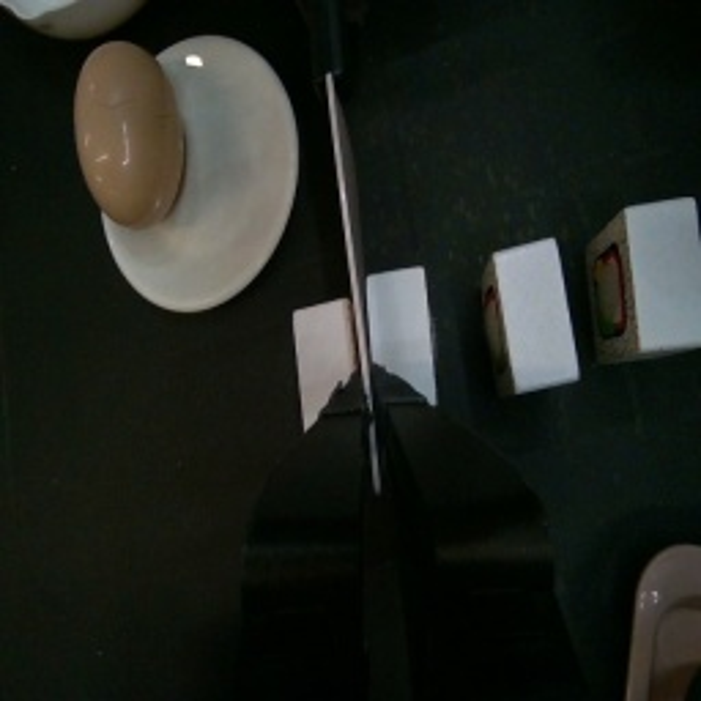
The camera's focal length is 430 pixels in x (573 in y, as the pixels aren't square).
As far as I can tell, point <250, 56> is 21.8 cm from the camera.
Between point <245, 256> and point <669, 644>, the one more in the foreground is point <669, 644>.
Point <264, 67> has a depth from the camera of 21.6 cm.
